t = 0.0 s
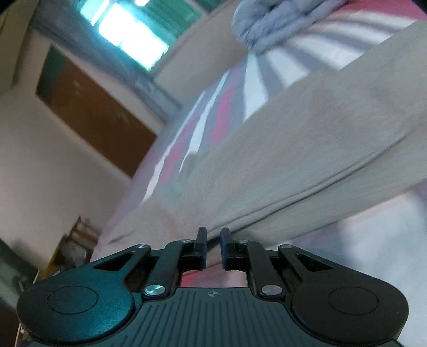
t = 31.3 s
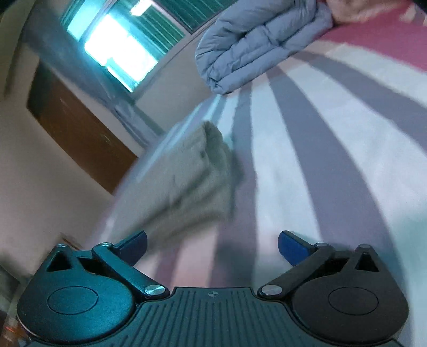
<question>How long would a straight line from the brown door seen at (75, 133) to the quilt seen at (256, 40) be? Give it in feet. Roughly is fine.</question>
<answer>6 ft</answer>
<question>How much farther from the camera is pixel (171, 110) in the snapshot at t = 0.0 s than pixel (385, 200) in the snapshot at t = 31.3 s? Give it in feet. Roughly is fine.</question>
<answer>5 ft</answer>
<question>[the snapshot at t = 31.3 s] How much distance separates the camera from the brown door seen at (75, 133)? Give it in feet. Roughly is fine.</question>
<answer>6 ft</answer>
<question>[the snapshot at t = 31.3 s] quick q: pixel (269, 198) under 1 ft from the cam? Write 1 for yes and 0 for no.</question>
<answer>1</answer>
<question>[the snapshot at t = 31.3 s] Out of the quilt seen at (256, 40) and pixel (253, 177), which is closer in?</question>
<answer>Pixel (253, 177)</answer>
